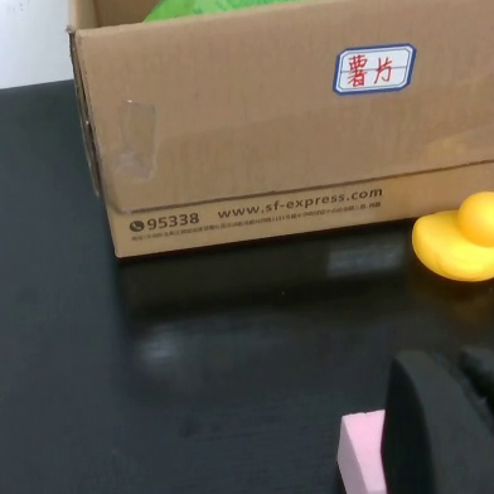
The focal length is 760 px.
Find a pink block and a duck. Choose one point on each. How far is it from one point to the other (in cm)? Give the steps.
Pink block: at (359, 441), depth: about 31.1 cm
Duck: at (463, 246), depth: about 40.7 cm
Offset across the image: about 11.1 cm
Depth offset = 40.7 - 31.1 = 9.6 cm
Straight-line distance = sqrt(offset across the image^2 + depth offset^2) = sqrt(11.1^2 + 9.6^2) = 14.7 cm
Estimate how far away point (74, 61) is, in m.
0.351
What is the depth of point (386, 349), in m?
0.379
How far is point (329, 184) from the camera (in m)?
0.417
